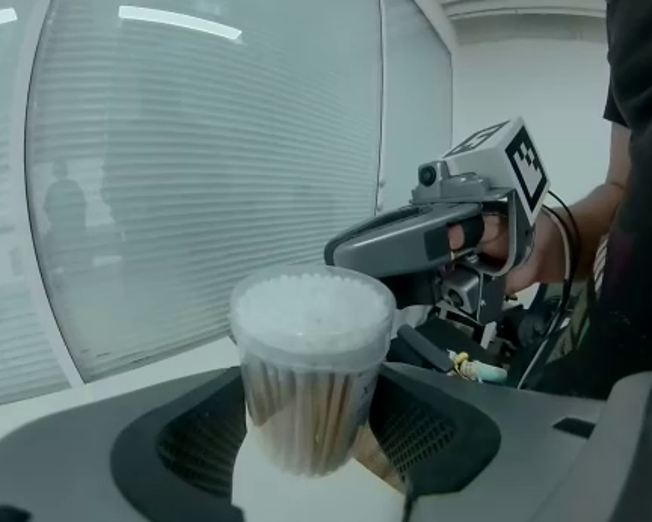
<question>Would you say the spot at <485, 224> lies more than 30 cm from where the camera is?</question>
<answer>no</answer>
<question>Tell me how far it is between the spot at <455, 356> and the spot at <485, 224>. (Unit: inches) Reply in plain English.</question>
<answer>The spot at <455, 356> and the spot at <485, 224> are 40.4 in apart.</answer>
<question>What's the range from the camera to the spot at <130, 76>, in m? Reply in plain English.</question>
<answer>From the viewpoint of this photo, the spot at <130, 76> is 0.268 m away.</answer>
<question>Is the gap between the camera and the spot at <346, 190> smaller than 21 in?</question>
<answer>no</answer>
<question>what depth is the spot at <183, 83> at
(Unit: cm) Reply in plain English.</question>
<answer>From where the picture was taken, the spot at <183, 83> is about 34.5 cm away.</answer>
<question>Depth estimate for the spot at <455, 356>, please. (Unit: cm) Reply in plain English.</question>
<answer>From where the picture was taken, the spot at <455, 356> is about 92.4 cm away.</answer>
